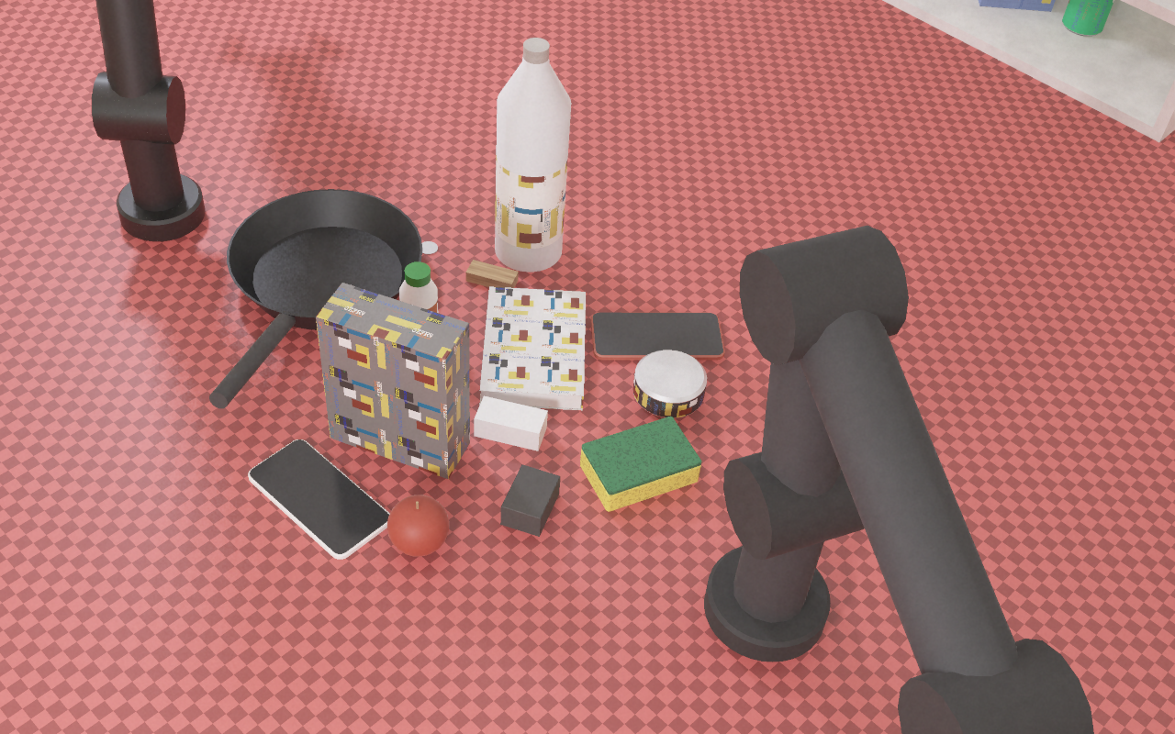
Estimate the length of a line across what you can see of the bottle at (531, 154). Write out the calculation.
Real size ≈ 8.5 cm
Edges: (497, 154), (567, 155)
Size in pixels = √((567 − 497)² + (155 − 154)²) = 70 px
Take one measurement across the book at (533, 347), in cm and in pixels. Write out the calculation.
Real size ≈ 11.9 cm
Edges: (484, 345), (584, 351)
Size in pixels = √((584 − 484)² + (351 − 345)²) = 100 px
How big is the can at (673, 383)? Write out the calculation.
Real size ≈ 8.2 cm
Edges: (634, 379), (705, 388)
Size in pixels = √((705 − 634)² + (388 − 379)²) = 72 px
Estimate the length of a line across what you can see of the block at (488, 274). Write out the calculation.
Real size ≈ 6.5 cm
Edges: (467, 269), (516, 282)
Size in pixels = √((516 − 467)² + (282 − 269)²) = 51 px
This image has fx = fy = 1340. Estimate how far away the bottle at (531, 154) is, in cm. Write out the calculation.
Distance from the camera = focal length × real size ÷ size in pixels = 1340 × 8.5 ÷ 70 = 162.7 cm
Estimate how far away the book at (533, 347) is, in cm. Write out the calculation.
Distance from the camera = focal length × real size ÷ size in pixels = 1340 × 11.9 ÷ 100 = 159.5 cm
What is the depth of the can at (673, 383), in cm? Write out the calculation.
Distance from the camera = focal length × real size ÷ size in pixels = 1340 × 8.2 ÷ 72 = 152.6 cm
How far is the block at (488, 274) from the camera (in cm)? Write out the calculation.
Distance from the camera = focal length × real size ÷ size in pixels = 1340 × 6.5 ÷ 51 = 170.8 cm
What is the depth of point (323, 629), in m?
1.341
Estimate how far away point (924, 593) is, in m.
1.005
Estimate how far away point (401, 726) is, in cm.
127.4
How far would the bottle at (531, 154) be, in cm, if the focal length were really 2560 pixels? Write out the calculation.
Distance from the camera = focal length × real size ÷ size in pixels = 2560 × 8.5 ÷ 70 = 310.9 cm
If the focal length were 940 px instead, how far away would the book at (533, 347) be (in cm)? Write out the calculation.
Distance from the camera = focal length × real size ÷ size in pixels = 940 × 11.9 ÷ 100 = 111.9 cm
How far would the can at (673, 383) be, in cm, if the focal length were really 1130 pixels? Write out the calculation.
Distance from the camera = focal length × real size ÷ size in pixels = 1130 × 8.2 ÷ 72 = 128.7 cm
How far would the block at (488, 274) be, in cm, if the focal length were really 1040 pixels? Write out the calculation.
Distance from the camera = focal length × real size ÷ size in pixels = 1040 × 6.5 ÷ 51 = 132.5 cm
